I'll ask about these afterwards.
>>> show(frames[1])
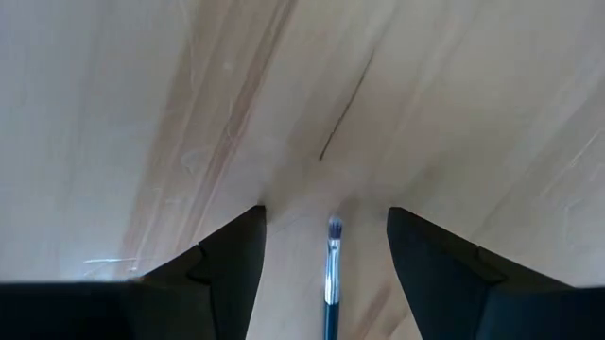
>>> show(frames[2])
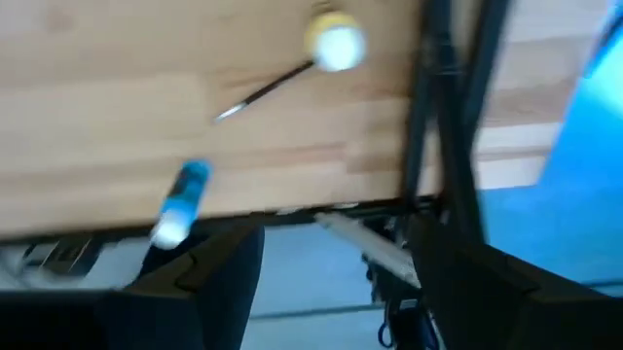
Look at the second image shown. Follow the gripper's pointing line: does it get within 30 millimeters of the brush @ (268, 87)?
No
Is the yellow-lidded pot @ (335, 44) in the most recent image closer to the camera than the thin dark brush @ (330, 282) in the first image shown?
No
